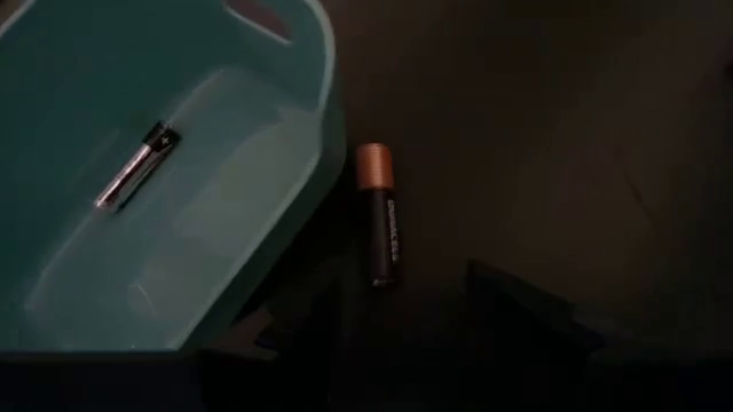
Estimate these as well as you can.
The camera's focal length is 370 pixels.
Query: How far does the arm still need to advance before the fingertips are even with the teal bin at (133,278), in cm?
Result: 3.1cm
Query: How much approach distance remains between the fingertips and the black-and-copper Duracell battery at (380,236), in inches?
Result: 0.9in
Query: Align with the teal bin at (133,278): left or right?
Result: left
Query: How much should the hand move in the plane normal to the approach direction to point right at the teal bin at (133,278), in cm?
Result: left 10.4cm and down 2.0cm
